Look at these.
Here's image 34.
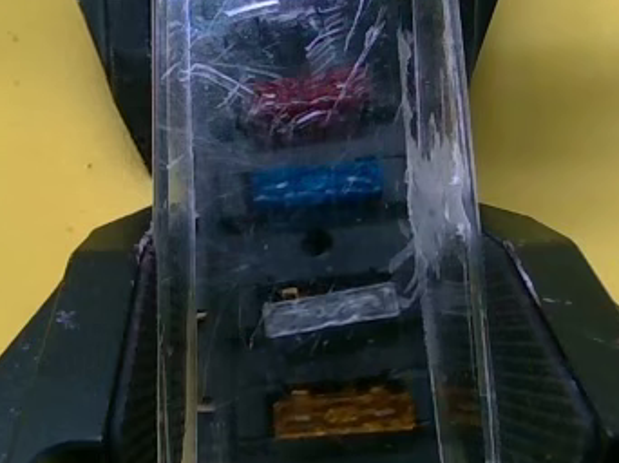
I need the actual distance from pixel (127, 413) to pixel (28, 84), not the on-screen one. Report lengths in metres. 0.091
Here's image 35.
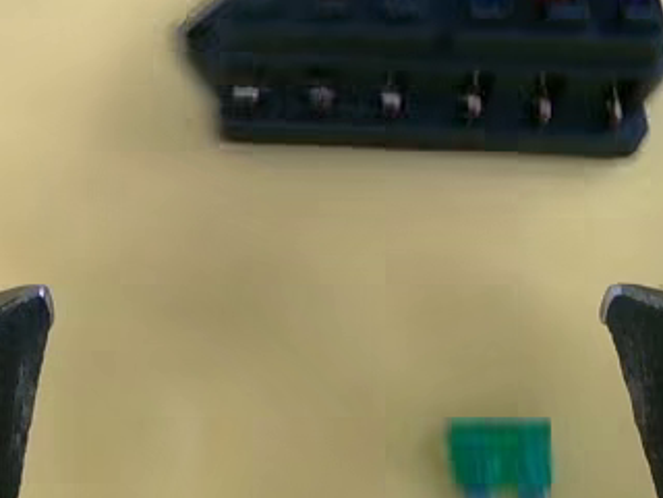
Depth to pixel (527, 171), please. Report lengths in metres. 0.186
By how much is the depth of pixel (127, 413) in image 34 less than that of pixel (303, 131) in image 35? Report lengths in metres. 0.110
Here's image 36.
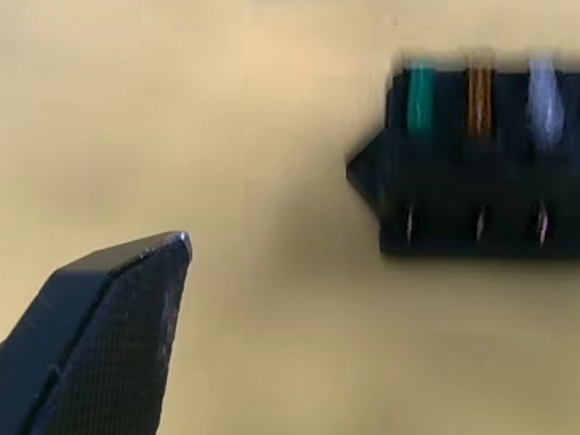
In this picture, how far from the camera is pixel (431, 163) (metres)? 0.140
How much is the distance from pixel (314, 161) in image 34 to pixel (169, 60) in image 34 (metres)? 0.024
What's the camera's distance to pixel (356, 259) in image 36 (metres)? 0.167
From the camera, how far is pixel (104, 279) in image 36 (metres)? 0.075
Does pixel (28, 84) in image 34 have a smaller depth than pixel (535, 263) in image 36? Yes.
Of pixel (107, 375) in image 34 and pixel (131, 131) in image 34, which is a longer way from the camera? pixel (131, 131) in image 34
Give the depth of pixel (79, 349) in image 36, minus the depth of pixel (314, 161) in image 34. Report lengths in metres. -0.025
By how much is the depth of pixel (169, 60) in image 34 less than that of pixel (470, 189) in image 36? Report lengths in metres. 0.048
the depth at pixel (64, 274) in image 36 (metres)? 0.076
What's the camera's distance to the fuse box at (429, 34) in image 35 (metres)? 0.162
